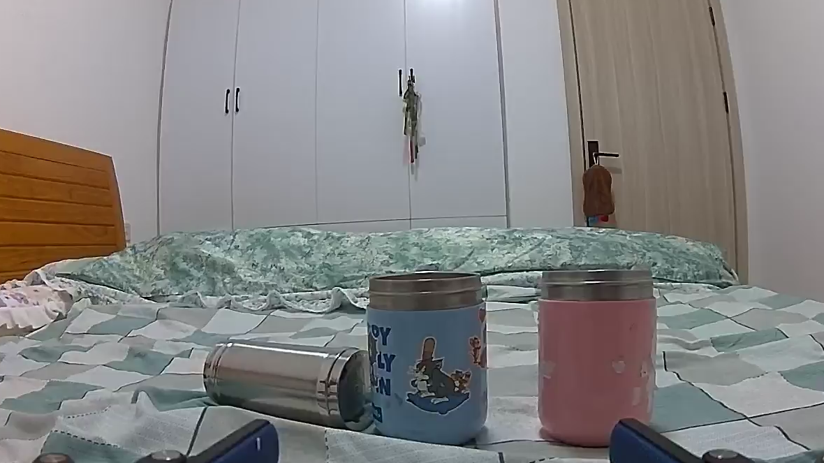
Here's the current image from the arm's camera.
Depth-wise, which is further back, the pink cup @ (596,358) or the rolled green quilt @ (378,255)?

Depth comparison of the pink cup @ (596,358) and the rolled green quilt @ (378,255): the farther is the rolled green quilt.

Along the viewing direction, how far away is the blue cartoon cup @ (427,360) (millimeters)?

Relative to the camera, the blue cartoon cup @ (427,360) sits at a depth of 333 millimeters.

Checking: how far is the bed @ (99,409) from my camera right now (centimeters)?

The range from the camera to the bed @ (99,409) is 34.8 centimeters.

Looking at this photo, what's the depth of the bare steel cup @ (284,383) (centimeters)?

The bare steel cup @ (284,383) sits 39.0 centimeters from the camera.

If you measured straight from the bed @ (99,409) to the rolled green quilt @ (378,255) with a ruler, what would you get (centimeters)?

A straight line from the bed @ (99,409) to the rolled green quilt @ (378,255) would be 92.5 centimeters long.

